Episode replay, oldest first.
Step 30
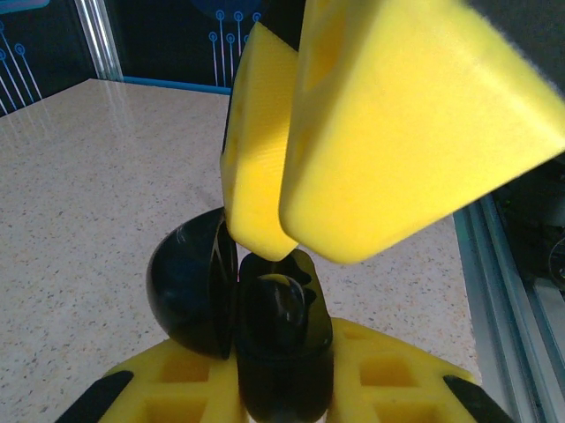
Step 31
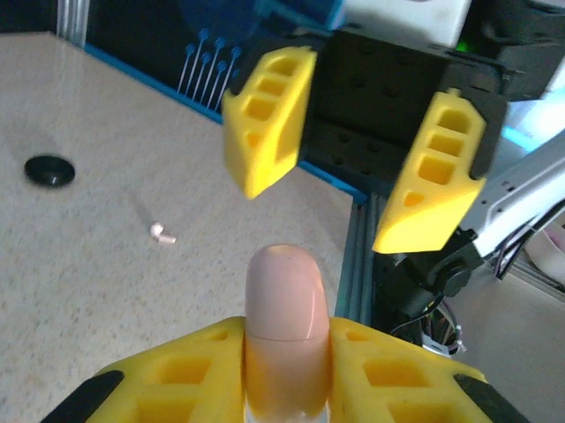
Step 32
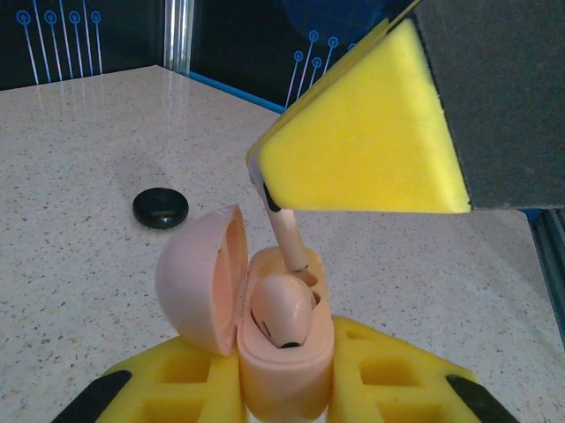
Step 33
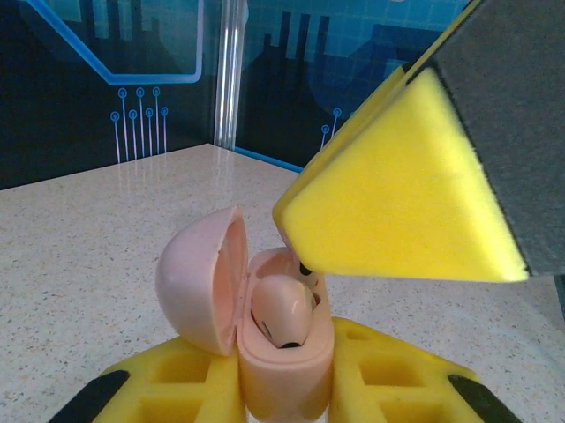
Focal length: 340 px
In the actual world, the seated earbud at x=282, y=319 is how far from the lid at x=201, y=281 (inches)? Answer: 0.7 in.
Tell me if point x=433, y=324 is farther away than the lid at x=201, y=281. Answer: Yes.
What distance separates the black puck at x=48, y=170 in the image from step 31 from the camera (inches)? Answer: 15.0 in.
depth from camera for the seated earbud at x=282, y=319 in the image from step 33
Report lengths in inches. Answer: 2.6 in.
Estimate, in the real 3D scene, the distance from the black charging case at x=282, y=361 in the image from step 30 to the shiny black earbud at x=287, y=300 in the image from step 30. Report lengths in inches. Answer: 0.4 in.
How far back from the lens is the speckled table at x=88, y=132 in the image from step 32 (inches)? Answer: 16.4 in.
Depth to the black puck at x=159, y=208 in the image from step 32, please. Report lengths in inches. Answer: 12.0 in.
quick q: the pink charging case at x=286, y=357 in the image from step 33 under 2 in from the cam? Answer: No.
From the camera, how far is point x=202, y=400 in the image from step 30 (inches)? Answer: 2.2 in.
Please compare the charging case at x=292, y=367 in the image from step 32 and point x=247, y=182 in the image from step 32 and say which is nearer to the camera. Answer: The charging case at x=292, y=367 in the image from step 32.
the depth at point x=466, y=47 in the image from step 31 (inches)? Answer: 8.8 in.
